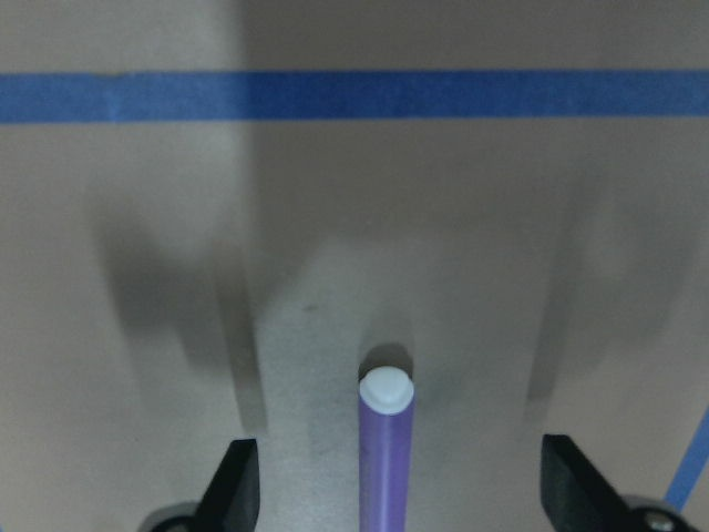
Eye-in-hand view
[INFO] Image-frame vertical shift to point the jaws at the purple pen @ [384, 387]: up
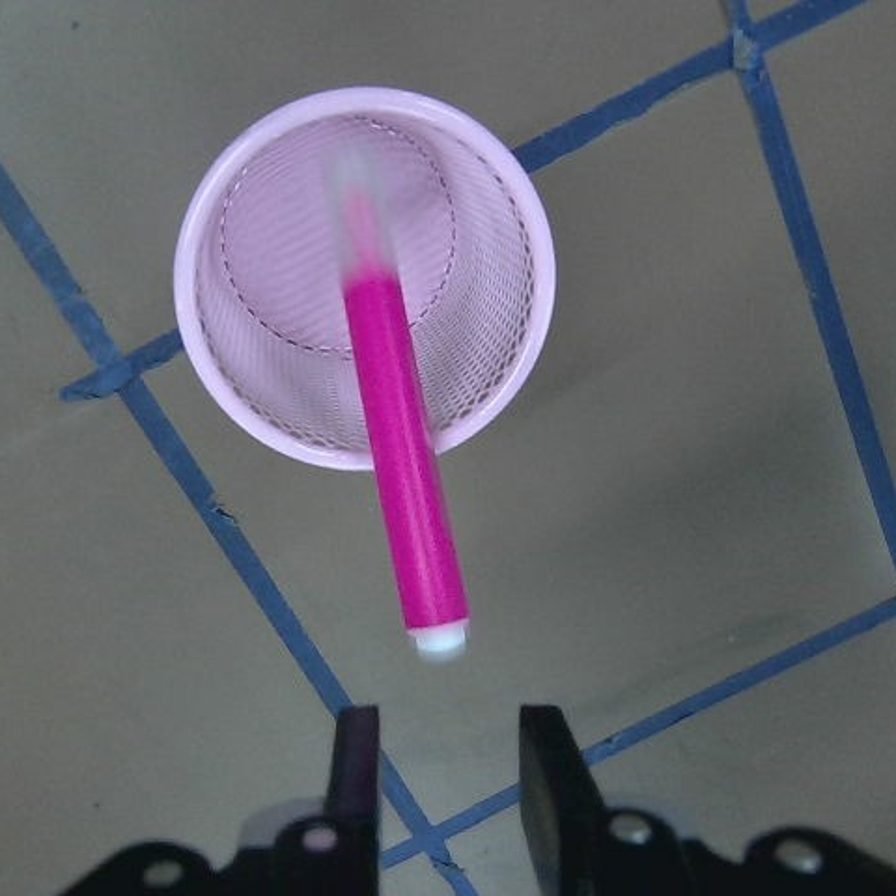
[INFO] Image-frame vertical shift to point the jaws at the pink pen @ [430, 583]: up
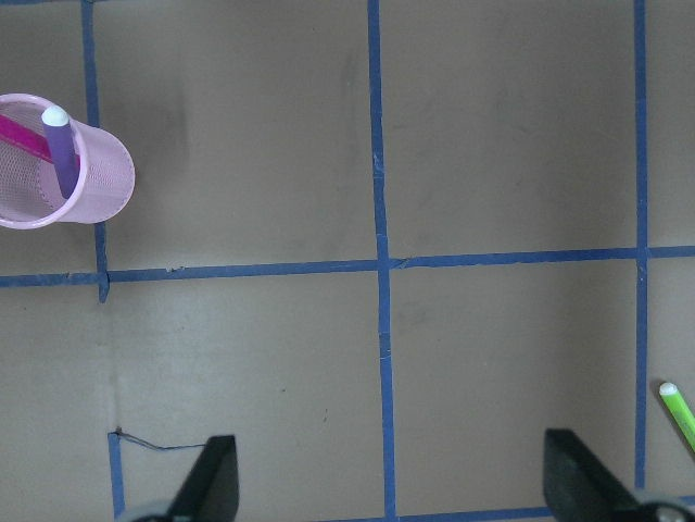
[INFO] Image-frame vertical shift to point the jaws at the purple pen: up
